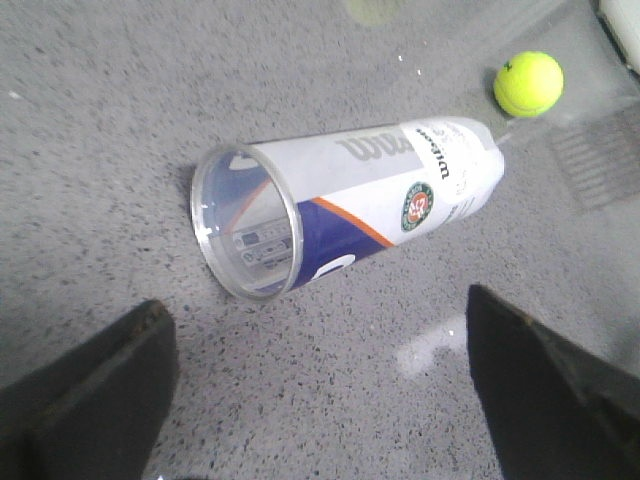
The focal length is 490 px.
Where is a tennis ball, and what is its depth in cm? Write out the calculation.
Position in the image: (527, 85)
Edge pixels: (507, 62), (551, 106)
Span in the image = sqrt((551 - 507)^2 + (106 - 62)^2) = 62 px
Physical span ≈ 6.4 cm
Depth = focal length * physical span / span in the image = 490 * 6.4 / 62 = 50.6 cm
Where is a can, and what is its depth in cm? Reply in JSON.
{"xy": [287, 212], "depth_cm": 20.1}
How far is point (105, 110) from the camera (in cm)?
24.8
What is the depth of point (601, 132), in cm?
68.9
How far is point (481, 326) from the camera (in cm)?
10.5
